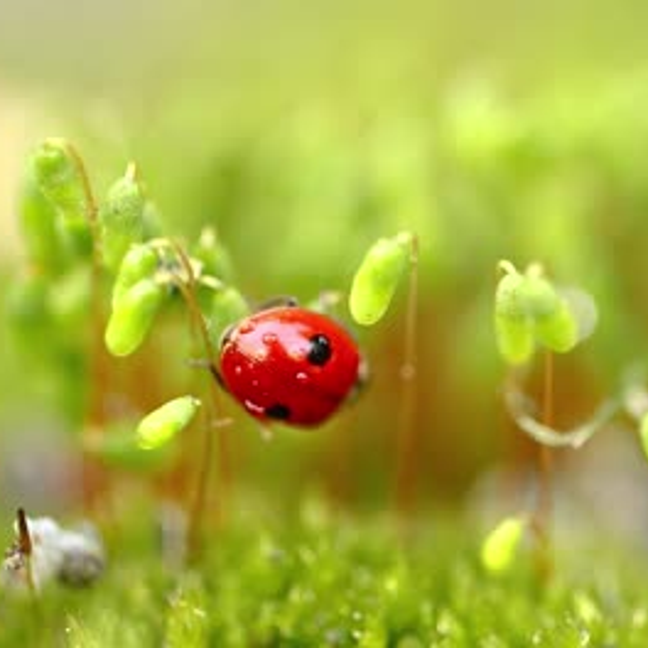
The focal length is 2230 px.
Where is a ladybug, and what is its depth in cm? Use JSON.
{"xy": [290, 364], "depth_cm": 7.1}
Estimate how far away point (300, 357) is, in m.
0.071
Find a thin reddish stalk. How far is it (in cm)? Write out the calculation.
Pixel: (94, 347)
Edges: (72, 146), (94, 509)
Size in the image = sqrt((94 - 72)**2 + (509 - 146)**2) = 364 px
Physical size ~ 1.4 cm
Distance = focal length * physical size / size in the image = 2230 * 1.4 / 364 = 8.6 cm
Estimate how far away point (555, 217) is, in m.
0.095
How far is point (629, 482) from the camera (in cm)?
10.1
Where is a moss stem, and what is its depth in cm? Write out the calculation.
Pixel: (408, 396)
Edges: (403, 519), (413, 236)
Size in the image = sqrt((413 - 403)**2 + (519 - 236)**2) = 283 px
Physical size ~ 1.0 cm
Distance = focal length * physical size / size in the image = 2230 * 1.0 / 283 = 7.9 cm
